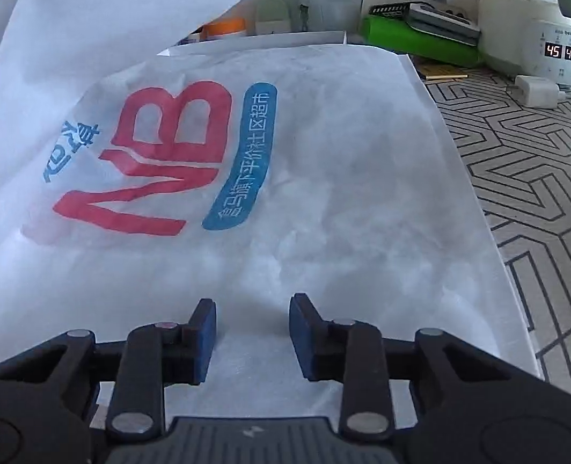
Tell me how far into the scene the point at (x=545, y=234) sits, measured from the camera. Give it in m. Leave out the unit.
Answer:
0.199
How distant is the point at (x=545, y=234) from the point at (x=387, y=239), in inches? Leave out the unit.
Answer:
3.9
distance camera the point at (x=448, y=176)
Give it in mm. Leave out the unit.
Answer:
237
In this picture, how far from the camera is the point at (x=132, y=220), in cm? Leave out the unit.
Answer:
23.5
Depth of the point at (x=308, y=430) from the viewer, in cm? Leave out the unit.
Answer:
5.7
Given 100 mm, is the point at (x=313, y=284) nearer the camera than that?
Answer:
no
